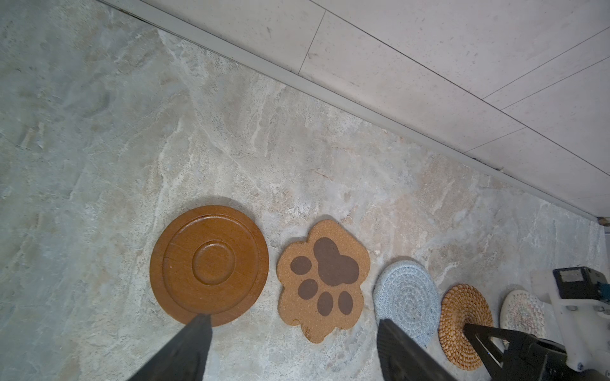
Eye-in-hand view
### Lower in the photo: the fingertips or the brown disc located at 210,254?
The fingertips

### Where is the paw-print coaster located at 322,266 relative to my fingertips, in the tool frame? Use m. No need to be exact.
0.03 m right; 0.09 m down; 0.13 m forward

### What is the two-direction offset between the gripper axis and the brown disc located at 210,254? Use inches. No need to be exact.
3 in left; 2 in down

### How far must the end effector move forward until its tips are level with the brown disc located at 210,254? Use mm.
About 106 mm

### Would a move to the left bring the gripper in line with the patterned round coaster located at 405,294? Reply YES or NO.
NO

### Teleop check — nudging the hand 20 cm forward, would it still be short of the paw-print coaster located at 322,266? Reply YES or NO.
NO

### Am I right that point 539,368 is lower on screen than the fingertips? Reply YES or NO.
YES

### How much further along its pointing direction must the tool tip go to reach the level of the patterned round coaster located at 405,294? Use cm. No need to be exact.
About 14 cm

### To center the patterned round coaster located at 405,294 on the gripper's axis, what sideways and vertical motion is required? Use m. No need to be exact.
0.14 m right; 0.14 m down

